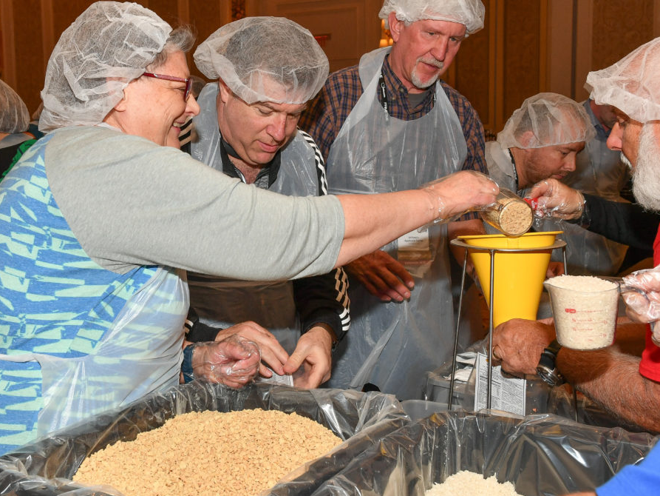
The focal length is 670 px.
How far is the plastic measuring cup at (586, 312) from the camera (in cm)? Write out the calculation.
Edges: (544, 286), (619, 286)
Real span ≈ 12.5 cm
Span in pixels = 619 − 544 = 75 px
Distance from the camera = focal length × real span ÷ span in pixels = 670 × 12.5 ÷ 75 = 111.7 cm
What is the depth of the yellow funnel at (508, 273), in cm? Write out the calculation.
Edges: (452, 244), (565, 244)
Real span ≈ 25.5 cm
Span in pixels = 565 − 452 = 113 px
Distance from the camera = focal length × real span ÷ span in pixels = 670 × 25.5 ÷ 113 = 151.2 cm
